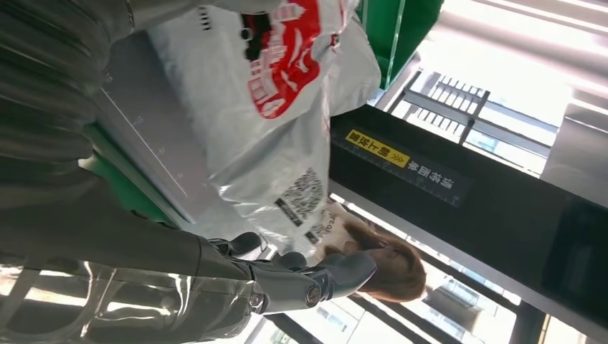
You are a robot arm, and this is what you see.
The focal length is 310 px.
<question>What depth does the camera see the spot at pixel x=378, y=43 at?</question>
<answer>47.7 centimetres from the camera.</answer>
